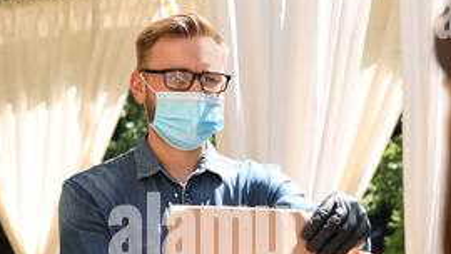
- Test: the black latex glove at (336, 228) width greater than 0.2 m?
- no
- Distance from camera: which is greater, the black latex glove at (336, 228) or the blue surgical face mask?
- Of the black latex glove at (336, 228) and the blue surgical face mask, the camera is farther from the blue surgical face mask.
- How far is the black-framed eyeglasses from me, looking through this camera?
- The z-distance from the camera to the black-framed eyeglasses is 2.00 m.
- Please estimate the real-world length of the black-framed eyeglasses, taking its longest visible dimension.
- At its longest, the black-framed eyeglasses measures roughly 0.15 m.
